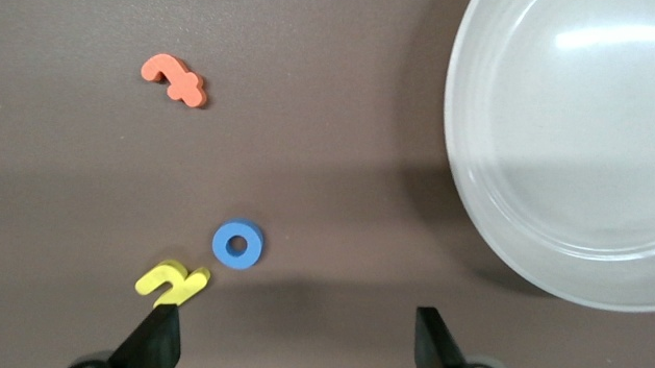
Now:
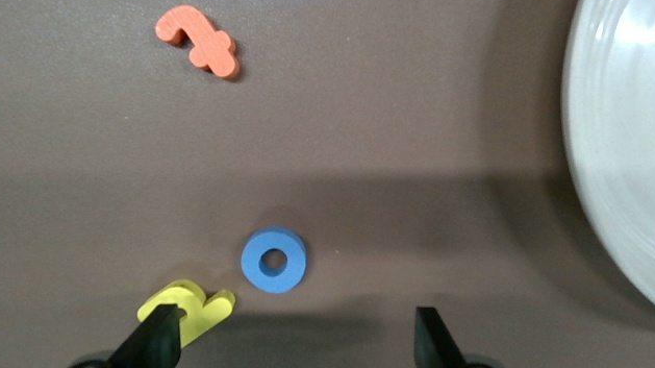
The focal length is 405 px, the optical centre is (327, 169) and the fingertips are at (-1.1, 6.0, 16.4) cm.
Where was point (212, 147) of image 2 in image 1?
[188, 159]
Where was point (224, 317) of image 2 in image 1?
[201, 288]
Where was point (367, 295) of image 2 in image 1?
[311, 271]
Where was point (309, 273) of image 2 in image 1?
[265, 254]
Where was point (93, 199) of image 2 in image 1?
[98, 199]
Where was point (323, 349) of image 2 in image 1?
[279, 314]
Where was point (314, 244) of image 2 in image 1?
[268, 231]
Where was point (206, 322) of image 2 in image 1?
[187, 292]
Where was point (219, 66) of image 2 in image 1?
[190, 98]
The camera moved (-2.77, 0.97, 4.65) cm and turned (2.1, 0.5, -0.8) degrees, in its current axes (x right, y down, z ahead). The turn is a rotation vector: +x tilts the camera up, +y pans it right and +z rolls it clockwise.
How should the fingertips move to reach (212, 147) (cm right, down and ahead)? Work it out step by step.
Same point in image 1: (188, 159)
Lens distortion: small
With the camera's turn undone = (188, 159) rotated by (-2.1, -0.5, 0.8) degrees = (184, 172)
Shift in x = 184 - 212 = -28 px
Pixels from centre = 184 - 327 = -143 px
Depth = (focal length * move right - pixels from centre * move ahead) / shift = (405 * (-2.77) - (-143) * 4.65) / (-28) = (-1121.85 - (-664.95)) / (-28) = -456.9 / (-28) = 16.3 cm
Right of the camera = (x - centre x) * depth / focal length = (212 - 327) * 16.3 / 405 = -4.6 cm
Down from the camera = (y - centre y) * depth / focal length = (147 - 169) * 16.3 / 405 = -0.9 cm
Offset = (right, down, depth) - fingertips = (-4.6, -0.9, 16.3) - (-1.1, 6.0, 16.4) = (-3.5, -6.9, -0.1) cm
Between the fingers? no
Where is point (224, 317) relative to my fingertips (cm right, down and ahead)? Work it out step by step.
Same point in image 1: (201, 288)
Lens distortion: small
With the camera's turn undone = (201, 288) rotated by (-2.1, -0.5, 0.8) degrees = (194, 303)
Shift in x = 194 - 224 = -30 px
Pixels from centre = 194 - 327 = -133 px
Depth = (focal length * move right - pixels from centre * move ahead) / shift = (405 * (-2.77) - (-133) * 4.65) / (-30) = (-1121.85 - (-618.45)) / (-30) = -503.4 / (-30) = 16.8 cm
Right of the camera = (x - centre x) * depth / focal length = (224 - 327) * 16.8 / 405 = -4.3 cm
Down from the camera = (y - centre y) * depth / focal length = (317 - 169) * 16.8 / 405 = 6.1 cm
Offset = (right, down, depth) - fingertips = (-4.3, 6.1, 16.8) - (-1.1, 6.0, 16.4) = (-3.2, 0.1, 0.4) cm
Between the fingers? maybe
